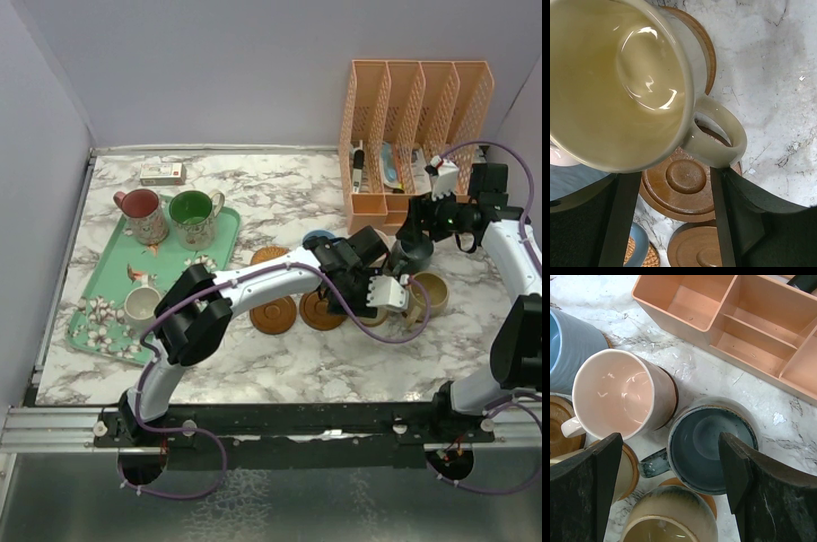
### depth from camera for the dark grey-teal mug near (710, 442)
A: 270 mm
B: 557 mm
A

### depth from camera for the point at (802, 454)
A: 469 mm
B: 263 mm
B

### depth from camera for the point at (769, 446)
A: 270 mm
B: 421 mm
A

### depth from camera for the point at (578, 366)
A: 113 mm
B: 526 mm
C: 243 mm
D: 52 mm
C

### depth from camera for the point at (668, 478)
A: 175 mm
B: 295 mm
B

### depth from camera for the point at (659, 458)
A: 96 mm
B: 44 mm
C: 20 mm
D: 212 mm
D

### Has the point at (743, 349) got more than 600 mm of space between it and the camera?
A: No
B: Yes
A

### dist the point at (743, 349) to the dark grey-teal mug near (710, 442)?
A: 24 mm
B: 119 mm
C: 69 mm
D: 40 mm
B

